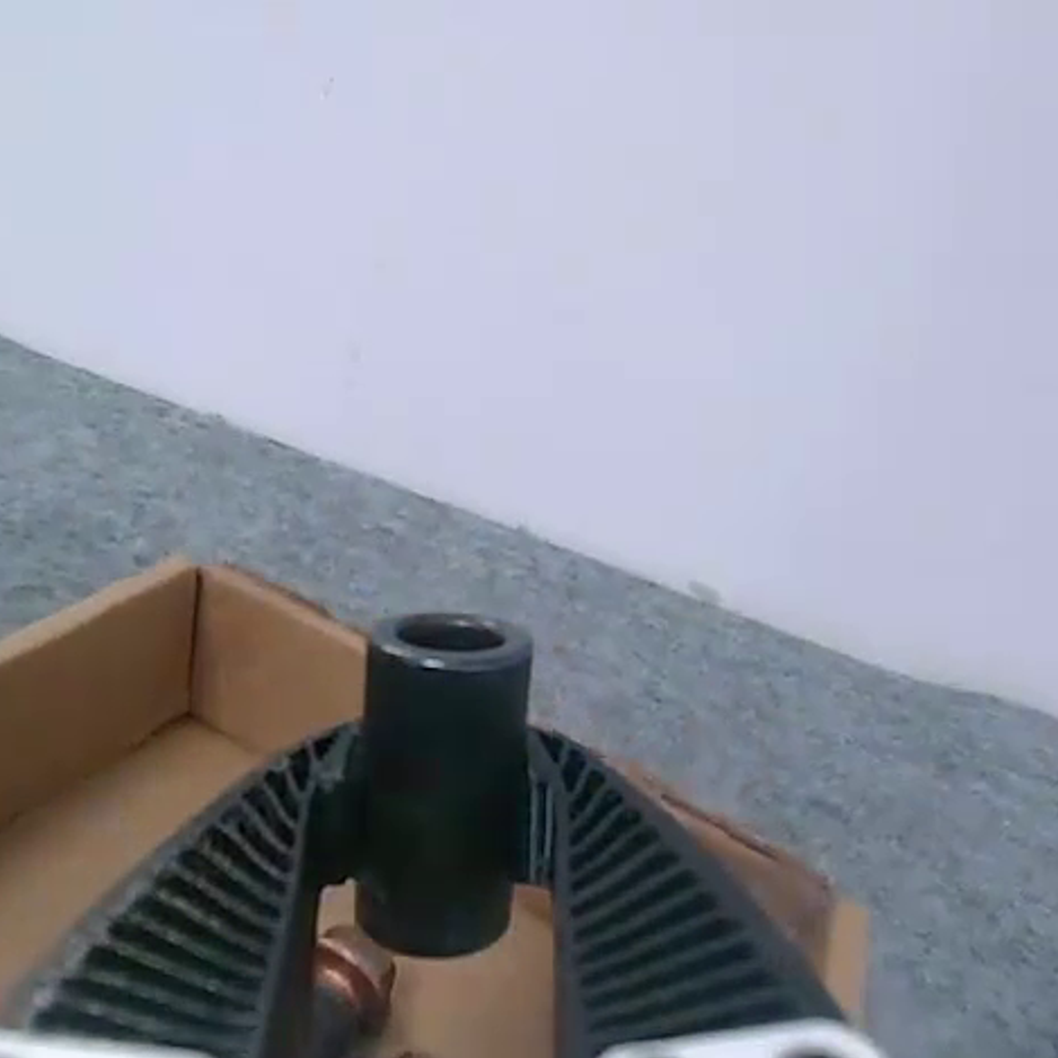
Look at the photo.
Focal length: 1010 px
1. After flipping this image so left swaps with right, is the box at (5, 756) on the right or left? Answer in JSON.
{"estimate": "right"}
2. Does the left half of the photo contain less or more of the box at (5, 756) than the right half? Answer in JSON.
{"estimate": "more"}
